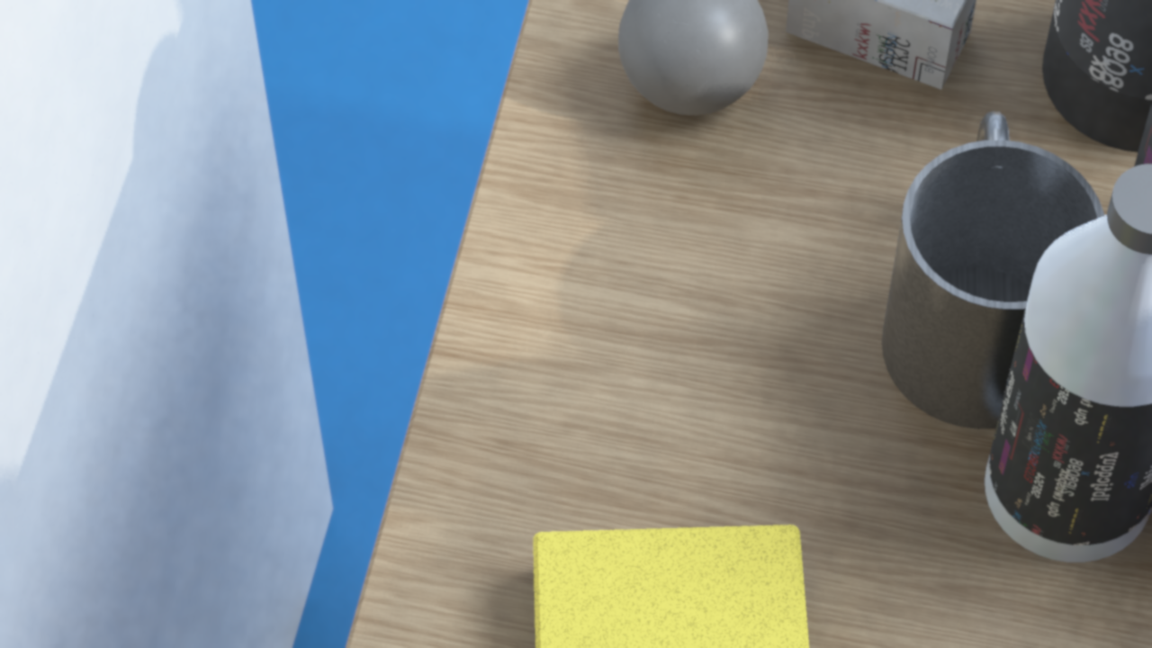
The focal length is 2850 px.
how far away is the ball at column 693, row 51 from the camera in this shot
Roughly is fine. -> 1.2 metres
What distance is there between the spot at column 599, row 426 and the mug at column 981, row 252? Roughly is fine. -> 0.2 metres
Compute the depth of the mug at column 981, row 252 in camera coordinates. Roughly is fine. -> 1.2 metres
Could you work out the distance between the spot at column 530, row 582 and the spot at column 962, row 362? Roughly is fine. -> 0.2 metres
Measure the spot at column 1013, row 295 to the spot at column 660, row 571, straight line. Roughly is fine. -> 0.2 metres
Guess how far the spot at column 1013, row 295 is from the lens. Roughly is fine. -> 1.2 metres
